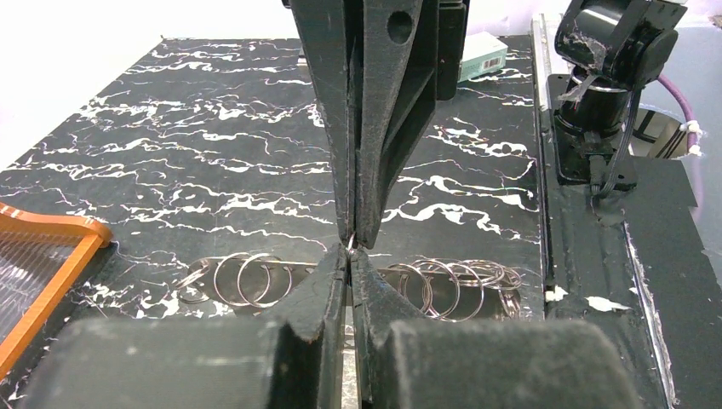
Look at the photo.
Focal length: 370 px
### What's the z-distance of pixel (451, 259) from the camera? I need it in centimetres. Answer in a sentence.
From the lens, pixel (451, 259) is about 33.1cm away.

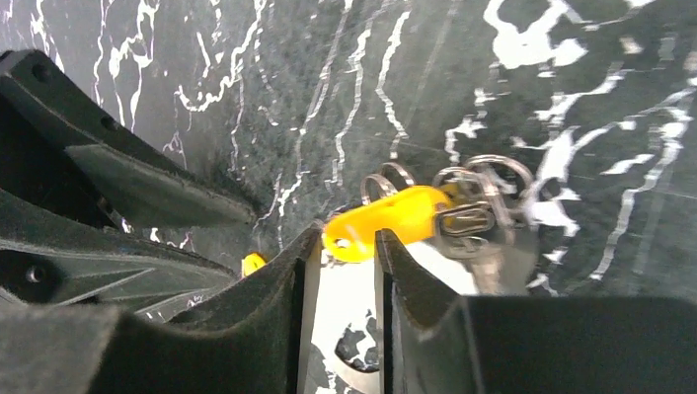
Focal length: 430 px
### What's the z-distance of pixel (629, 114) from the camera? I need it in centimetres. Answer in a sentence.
From the lens, pixel (629, 114) is about 11.2cm away.

